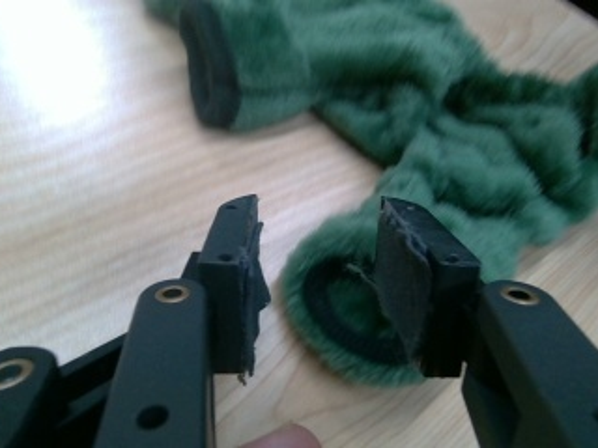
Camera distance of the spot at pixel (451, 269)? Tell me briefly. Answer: Depth: 0.074 m.
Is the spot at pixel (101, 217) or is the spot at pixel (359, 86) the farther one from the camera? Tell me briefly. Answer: The spot at pixel (359, 86) is the farther one.
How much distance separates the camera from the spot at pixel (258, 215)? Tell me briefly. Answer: The depth is 0.145 m.
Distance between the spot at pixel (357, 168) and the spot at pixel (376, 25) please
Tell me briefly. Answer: Roughly 0.069 m.
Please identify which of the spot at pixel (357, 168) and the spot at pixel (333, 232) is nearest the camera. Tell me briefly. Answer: The closer one is the spot at pixel (333, 232).
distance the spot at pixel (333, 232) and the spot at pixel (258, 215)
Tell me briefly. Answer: About 0.040 m.
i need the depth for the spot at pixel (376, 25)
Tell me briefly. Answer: Around 0.187 m.
